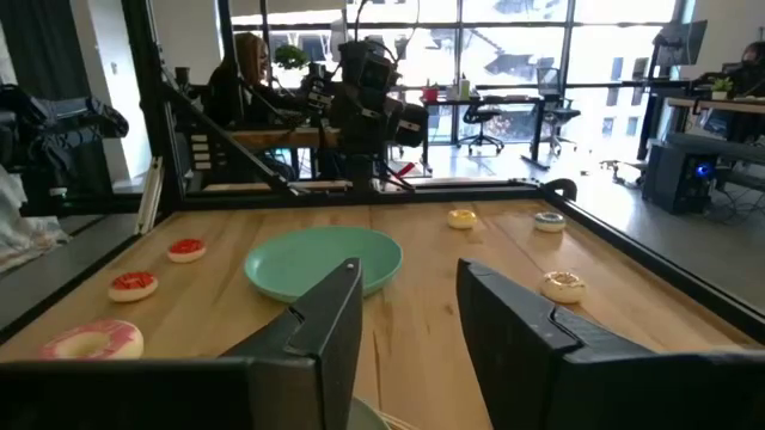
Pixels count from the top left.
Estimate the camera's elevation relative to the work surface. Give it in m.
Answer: 0.248 meters
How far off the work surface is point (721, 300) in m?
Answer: 0.017 meters
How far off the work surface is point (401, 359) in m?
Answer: 0.000 meters
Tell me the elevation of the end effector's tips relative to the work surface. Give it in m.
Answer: 0.193 meters
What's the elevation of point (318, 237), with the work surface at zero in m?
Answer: 0.015 meters
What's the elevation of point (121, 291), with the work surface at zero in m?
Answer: 0.016 meters
